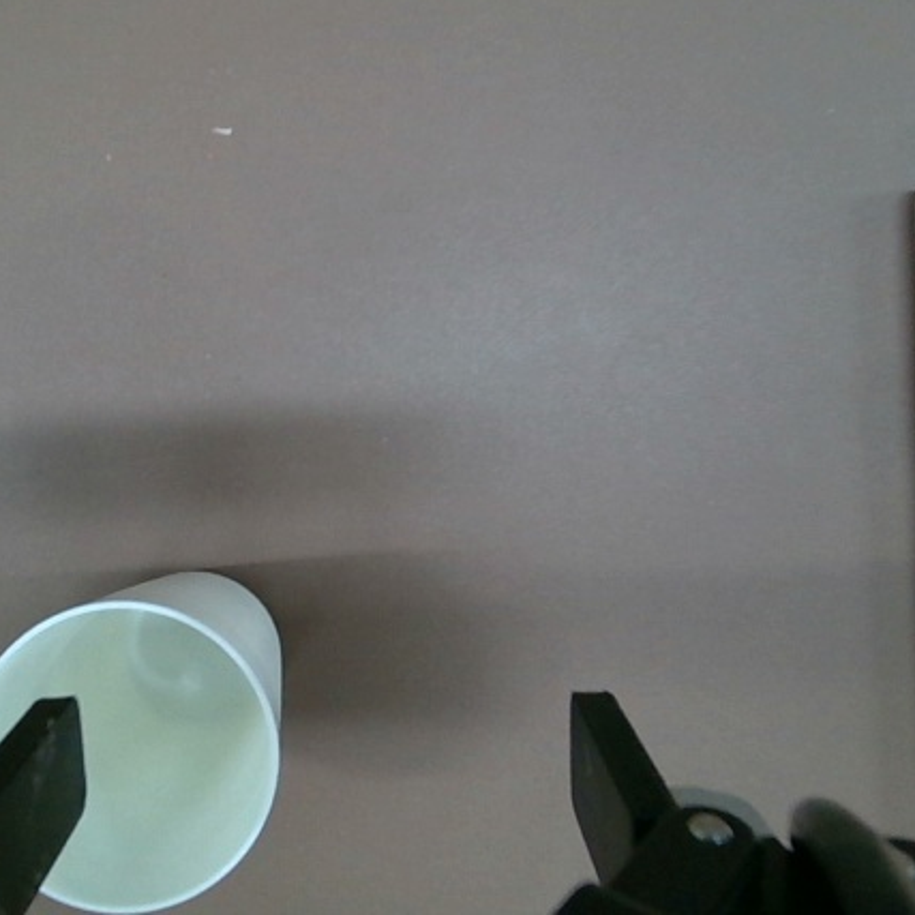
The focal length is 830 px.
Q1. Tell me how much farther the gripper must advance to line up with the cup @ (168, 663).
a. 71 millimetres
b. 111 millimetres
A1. b

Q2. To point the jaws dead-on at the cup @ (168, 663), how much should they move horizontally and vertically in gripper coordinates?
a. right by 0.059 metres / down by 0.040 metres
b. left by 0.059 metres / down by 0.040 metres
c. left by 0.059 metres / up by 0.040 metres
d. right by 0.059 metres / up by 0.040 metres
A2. b

